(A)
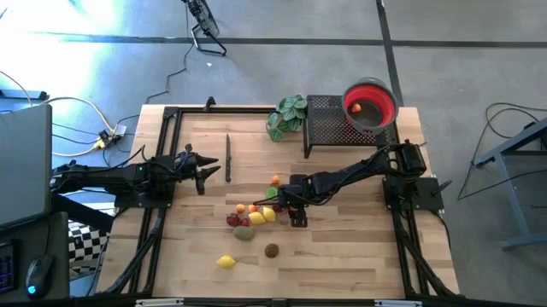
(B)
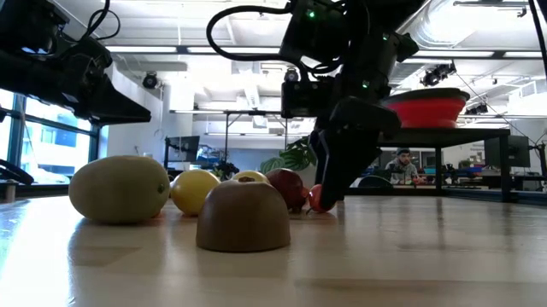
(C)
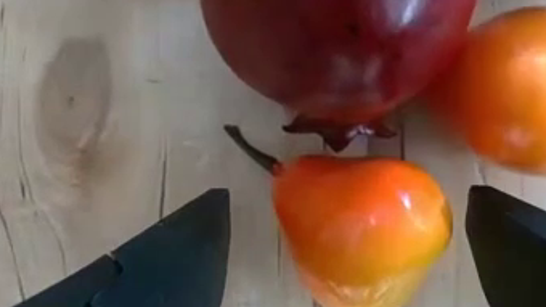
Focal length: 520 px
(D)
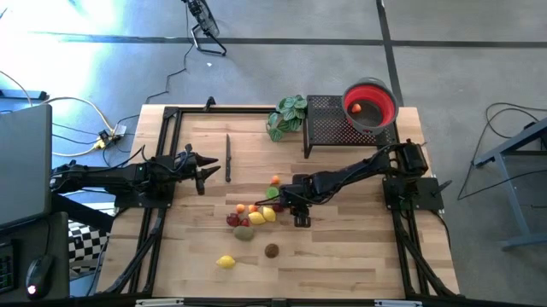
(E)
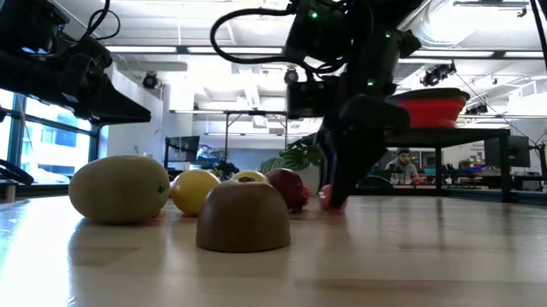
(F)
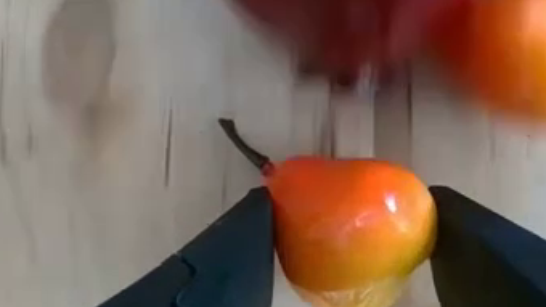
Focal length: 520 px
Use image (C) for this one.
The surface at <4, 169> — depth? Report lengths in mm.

122

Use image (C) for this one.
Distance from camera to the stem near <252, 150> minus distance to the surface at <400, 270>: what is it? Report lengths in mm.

25

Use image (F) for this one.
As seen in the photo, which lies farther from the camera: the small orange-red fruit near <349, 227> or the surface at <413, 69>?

surface at <413, 69>

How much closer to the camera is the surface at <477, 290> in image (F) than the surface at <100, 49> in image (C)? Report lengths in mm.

40

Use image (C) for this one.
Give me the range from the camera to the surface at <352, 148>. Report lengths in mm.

116

